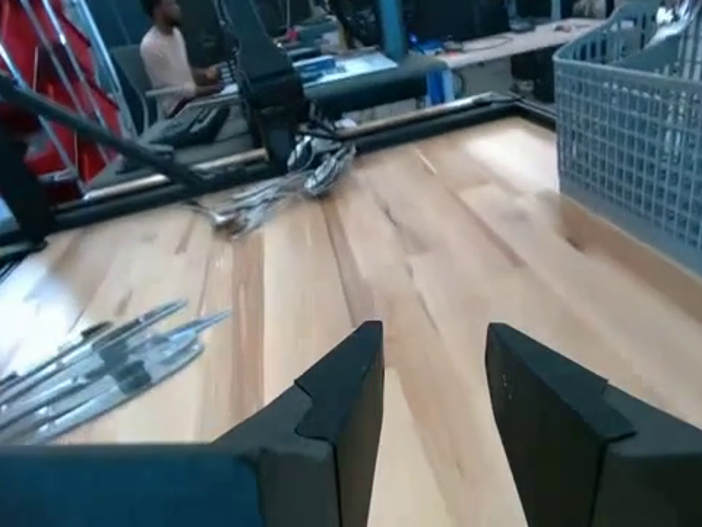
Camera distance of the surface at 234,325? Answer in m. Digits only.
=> 0.400
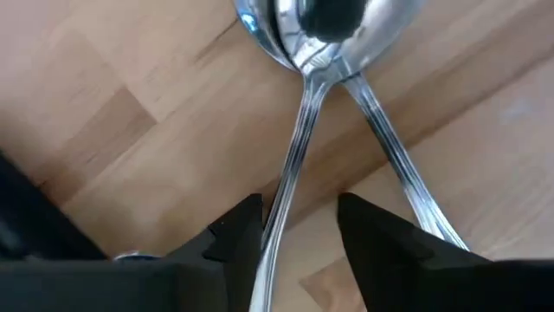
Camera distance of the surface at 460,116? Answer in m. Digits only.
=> 0.101
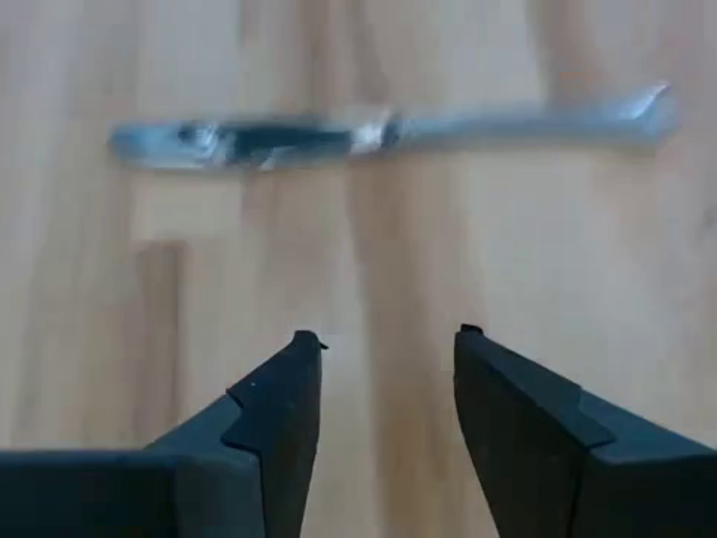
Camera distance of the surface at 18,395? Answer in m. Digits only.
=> 0.171
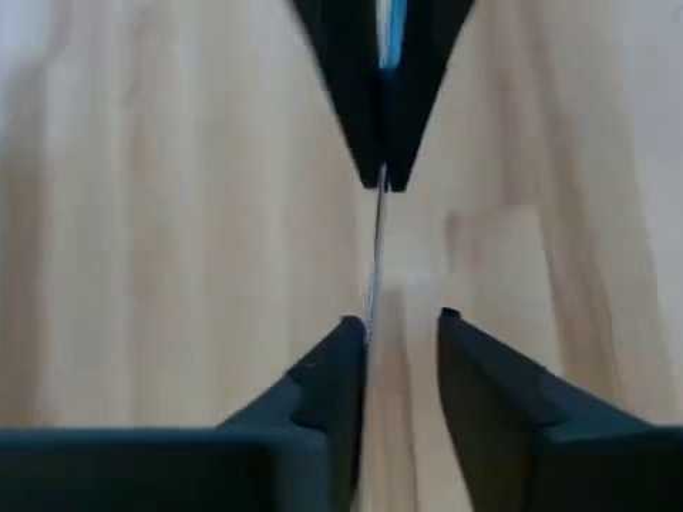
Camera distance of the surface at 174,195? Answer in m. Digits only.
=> 0.253
